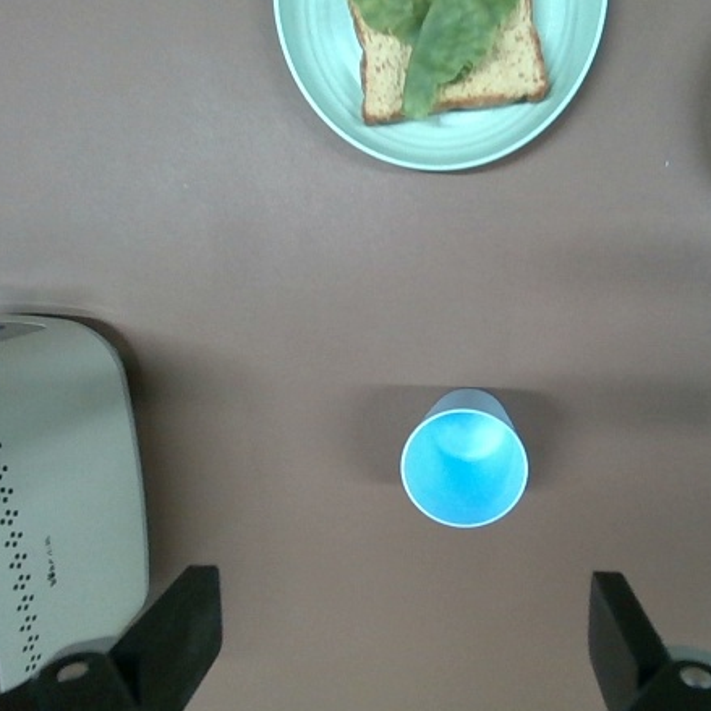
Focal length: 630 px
**Would lifting the light-blue cup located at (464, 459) straight up in the picture leave it on the right side of the image?
A: yes
B: no**
A

**Would turning the camera to the left make the light-blue cup drift toward the edge of the frame?
A: yes
B: no**
A

